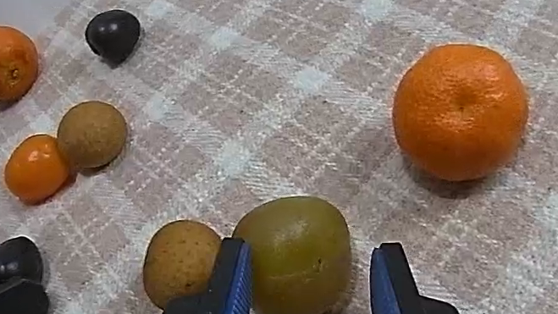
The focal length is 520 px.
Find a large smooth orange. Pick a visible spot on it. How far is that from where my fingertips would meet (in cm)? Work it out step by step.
Where the fingertips would meet: at (308, 273), depth ≈ 12.9 cm
Large smooth orange: at (462, 100), depth ≈ 13.7 cm
Ahead = object depth - fingertip depth = 13.7 - 12.9 = 0.8 cm
Right of the fingertips ≈ 4.2 cm
Down from the fingertips ≈ -4.4 cm
Distance = √(ahead² + right² + down²) = √(0.8² + 4.2² + (-4.4)²) = 6.1 cm
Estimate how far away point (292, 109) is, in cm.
19.3
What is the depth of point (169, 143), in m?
0.20
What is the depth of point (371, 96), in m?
0.18
